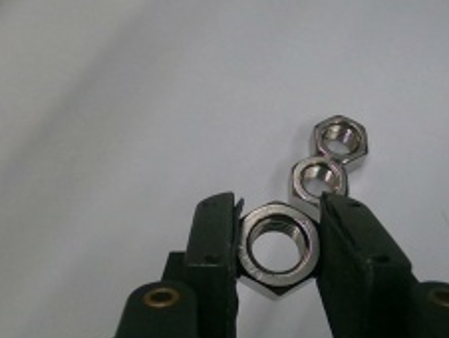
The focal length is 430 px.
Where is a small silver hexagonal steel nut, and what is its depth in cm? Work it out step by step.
Position in the image: (338, 136)
Endpoints: (314, 128), (366, 153)
Span in the image = √((366 - 314)² + (153 - 128)²) = 58 px
Real span ≈ 2.2 cm
Depth = focal length × real span / span in the image = 430 × 2.2 / 58 = 16.3 cm
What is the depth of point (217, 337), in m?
0.07
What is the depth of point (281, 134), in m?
0.18
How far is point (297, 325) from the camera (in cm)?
14.7
